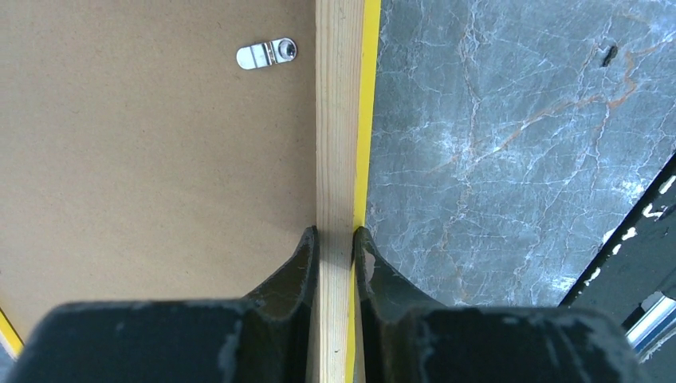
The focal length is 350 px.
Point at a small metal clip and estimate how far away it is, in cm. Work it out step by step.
Position in the image: (261, 55)
Edge pixels: (236, 60), (296, 47)
Apparent size = √((296 − 236)² + (60 − 47)²) = 61 px
Real size ≈ 3.2 cm
Depth = focal length × real size ÷ apparent size = 350 × 3.2 ÷ 61 = 18.4 cm
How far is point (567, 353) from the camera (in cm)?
3.1
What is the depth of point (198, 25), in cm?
17.0
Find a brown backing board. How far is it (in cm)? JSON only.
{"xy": [158, 139], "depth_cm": 20.5}
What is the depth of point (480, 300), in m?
0.24
